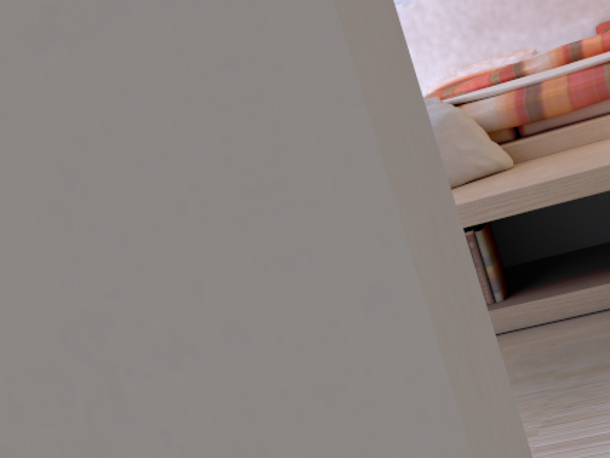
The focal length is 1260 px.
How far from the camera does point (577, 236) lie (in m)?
3.36

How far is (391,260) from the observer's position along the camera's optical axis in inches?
35.8

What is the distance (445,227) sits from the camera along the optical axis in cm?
104

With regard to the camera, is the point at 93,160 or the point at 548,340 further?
the point at 548,340

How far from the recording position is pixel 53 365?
1.00m

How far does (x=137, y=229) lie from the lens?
96 cm

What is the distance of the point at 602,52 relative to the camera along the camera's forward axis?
520cm

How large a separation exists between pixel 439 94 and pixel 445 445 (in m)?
4.58

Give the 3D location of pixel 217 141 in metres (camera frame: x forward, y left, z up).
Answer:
(0.93, 0.06, 0.06)

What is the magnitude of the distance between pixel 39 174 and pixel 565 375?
5.28 feet

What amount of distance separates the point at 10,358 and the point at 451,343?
0.35 metres

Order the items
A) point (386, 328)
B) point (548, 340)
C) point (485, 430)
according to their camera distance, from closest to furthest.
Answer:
point (386, 328), point (485, 430), point (548, 340)

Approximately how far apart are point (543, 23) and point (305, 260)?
18.2 feet

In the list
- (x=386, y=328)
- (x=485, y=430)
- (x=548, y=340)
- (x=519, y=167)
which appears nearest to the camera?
(x=386, y=328)

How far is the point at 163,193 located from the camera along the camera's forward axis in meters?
0.95

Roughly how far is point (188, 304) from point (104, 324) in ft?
0.24

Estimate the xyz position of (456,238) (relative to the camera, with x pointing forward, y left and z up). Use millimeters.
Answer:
(1074, -126, -8)

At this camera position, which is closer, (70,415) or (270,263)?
(270,263)

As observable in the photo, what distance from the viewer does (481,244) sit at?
9.70 ft

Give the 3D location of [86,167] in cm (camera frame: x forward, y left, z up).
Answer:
(96, 17, 5)

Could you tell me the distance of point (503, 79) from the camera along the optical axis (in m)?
5.31

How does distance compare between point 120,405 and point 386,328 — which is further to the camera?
point 120,405

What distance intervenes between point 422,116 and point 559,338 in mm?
1708
